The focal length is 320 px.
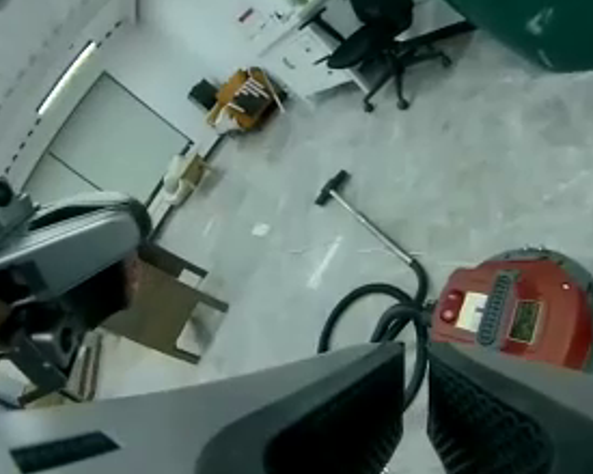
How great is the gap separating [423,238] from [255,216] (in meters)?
1.713

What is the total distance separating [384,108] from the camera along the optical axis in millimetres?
1937

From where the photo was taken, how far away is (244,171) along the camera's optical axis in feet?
12.144

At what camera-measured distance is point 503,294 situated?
393 mm

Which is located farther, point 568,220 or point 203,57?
point 203,57

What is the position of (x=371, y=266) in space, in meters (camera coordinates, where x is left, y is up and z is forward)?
(-0.304, -0.125, 1.334)

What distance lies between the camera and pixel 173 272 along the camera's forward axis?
2680 millimetres

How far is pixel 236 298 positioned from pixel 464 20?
234.2cm

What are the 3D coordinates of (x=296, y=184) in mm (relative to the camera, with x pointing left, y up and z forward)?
(8, 378, 2390)

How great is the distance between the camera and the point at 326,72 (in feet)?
7.793

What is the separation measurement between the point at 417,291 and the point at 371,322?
22.6 cm

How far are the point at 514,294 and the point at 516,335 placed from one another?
0.197ft

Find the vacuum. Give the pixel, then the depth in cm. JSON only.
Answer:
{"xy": [518, 311], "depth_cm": 39.0}

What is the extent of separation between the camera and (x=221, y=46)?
159.42 inches

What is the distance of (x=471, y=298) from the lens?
1.547 feet

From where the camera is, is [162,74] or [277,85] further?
[162,74]

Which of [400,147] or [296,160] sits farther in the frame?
[296,160]

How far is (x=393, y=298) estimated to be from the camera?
1.154m
